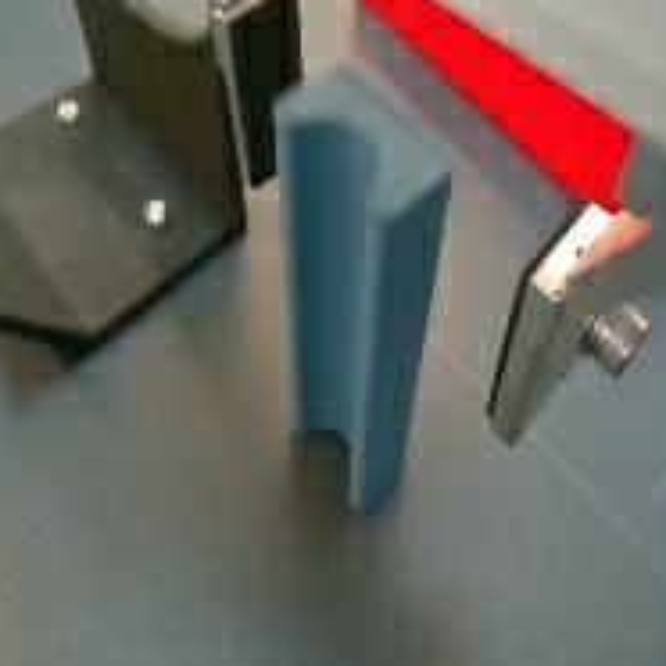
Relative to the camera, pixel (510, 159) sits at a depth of 29 centimeters.
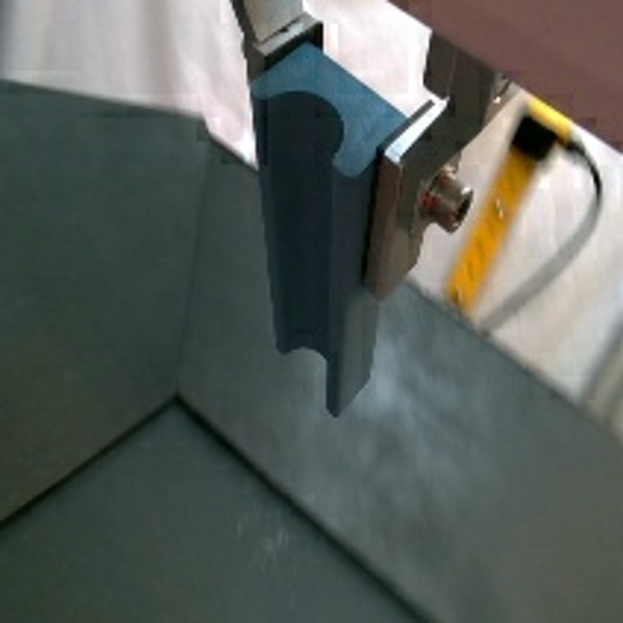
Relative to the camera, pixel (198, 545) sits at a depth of 33 centimeters.
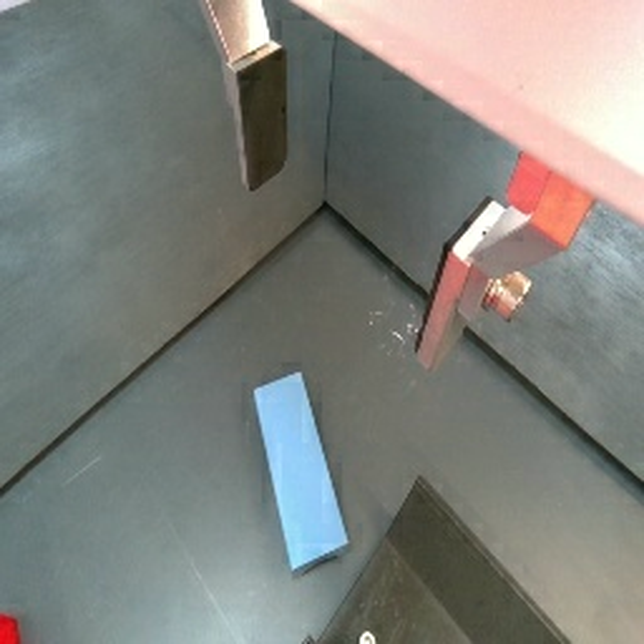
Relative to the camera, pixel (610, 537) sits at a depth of 27 centimeters.
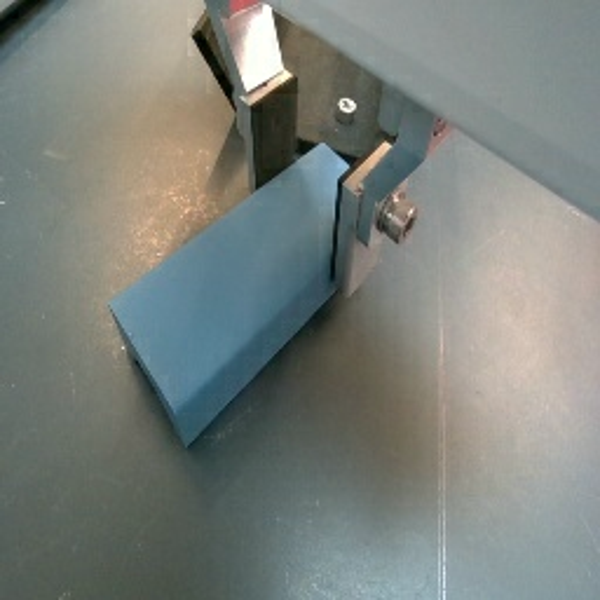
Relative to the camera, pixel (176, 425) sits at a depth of 11 centimeters.
